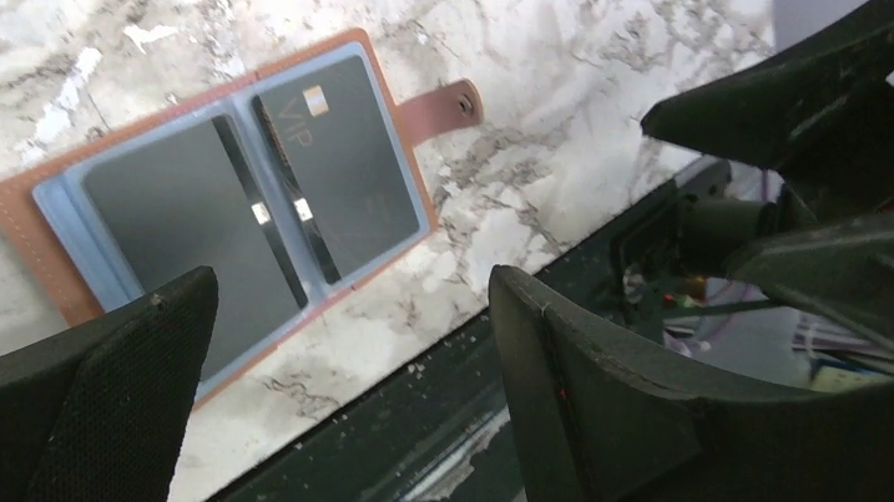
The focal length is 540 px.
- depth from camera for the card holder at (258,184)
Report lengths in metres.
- Depth: 0.209 metres.
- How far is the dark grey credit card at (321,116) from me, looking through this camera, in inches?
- Estimated at 8.8 inches.
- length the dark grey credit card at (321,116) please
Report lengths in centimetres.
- About 8.5 centimetres.
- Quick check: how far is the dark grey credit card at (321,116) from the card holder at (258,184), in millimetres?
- ~39 millimetres
